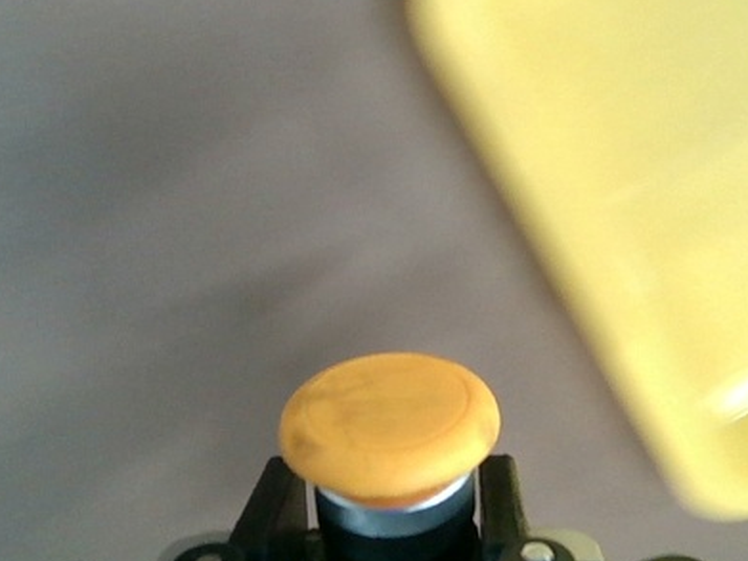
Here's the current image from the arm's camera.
Operator: Now determine: the yellow tray or the yellow-capped button, which is farther from the camera?
Robot: the yellow tray
Operator: Let me know whether the yellow-capped button exceeds 75 millimetres in width. Answer yes or no.
Robot: no
